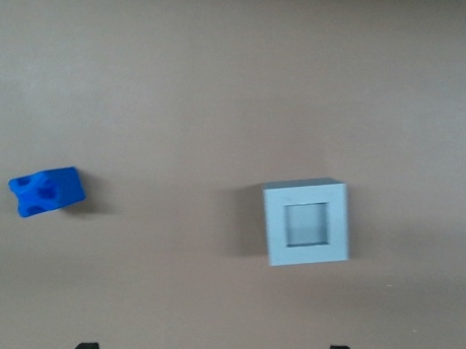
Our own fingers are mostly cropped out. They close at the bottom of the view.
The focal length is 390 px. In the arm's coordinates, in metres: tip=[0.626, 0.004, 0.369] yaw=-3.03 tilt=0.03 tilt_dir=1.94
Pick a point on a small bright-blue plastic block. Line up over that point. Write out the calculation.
Small bright-blue plastic block: pixel (46, 190)
Going straight down, the gripper lands at: (238, 208)
Offset right in the image ≈ -0.217 m
Offset up in the image ≈ 0.036 m
Image right, in the arm's axes = (cos(yaw), sin(yaw)) = (cos(-3.03), sin(-3.03)) = (-0.994, -0.111)
Image up, in the arm's axes = (-sin(yaw), cos(yaw)) = (0.111, -0.994)
Move = offset right · image right + offset up · image up = -0.217 · (-0.994, -0.111) + 0.036 · (0.111, -0.994) = (0.220, -0.012) m
New position = tip + move = (0.626, 0.004) + (0.220, -0.012) = (0.846, -0.008) m
Distance to move = √(0.220² + (-0.012)²) = 0.220 m
Lined up already (within 0.02 m)? 0.220 ≥ 0.02, so no
